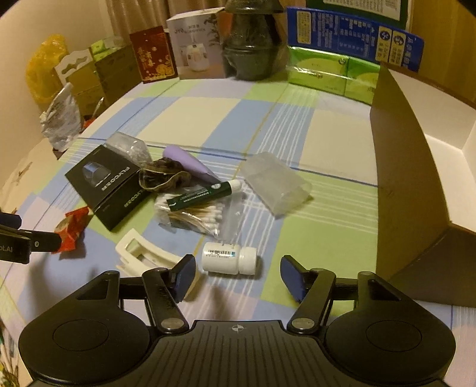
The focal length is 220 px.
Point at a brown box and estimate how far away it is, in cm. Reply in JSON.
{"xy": [415, 265], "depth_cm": 11.8}
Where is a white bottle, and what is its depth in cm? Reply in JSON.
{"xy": [222, 258], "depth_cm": 18.9}
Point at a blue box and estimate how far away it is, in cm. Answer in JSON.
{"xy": [342, 34], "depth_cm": 29.9}
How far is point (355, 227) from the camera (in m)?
0.223
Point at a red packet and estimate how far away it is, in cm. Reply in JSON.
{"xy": [151, 45], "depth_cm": 44.2}
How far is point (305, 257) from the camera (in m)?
0.209
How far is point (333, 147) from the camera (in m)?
0.306
